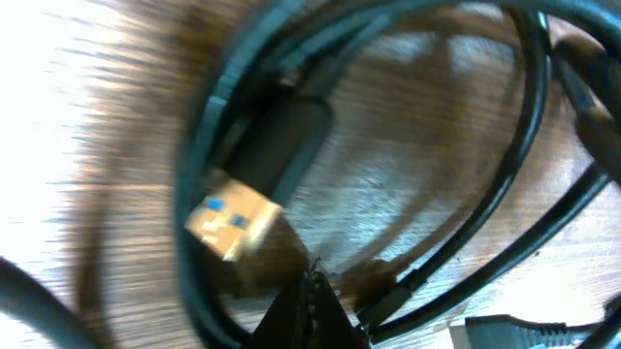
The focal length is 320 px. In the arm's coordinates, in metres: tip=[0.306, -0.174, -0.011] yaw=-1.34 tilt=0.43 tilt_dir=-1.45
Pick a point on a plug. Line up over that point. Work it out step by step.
Plug: at (233, 222)
Going straight down, the gripper lands at: (302, 277)
Offset right in the picture ≈ -0.020 m
Offset up in the picture ≈ 0.036 m
Picture right, in the arm's axes = (cos(yaw), sin(yaw)) = (cos(-1.34), sin(-1.34)) = (0.229, -0.973)
Picture up, in the arm's axes = (-sin(yaw), cos(yaw)) = (0.973, 0.229)
Move = offset right * picture right + offset up * picture up = -0.020 * (0.229, -0.973) + 0.036 * (0.973, 0.229) = (0.030, 0.028) m
Goal = tip + move = (0.306, -0.174) + (0.030, 0.028) = (0.336, -0.146) m
Distance to move = sqrt(0.030^2 + 0.028^2) = 0.041 m
Lined up before the move (within 0.02 m)? 0.041 >= 0.02, so no
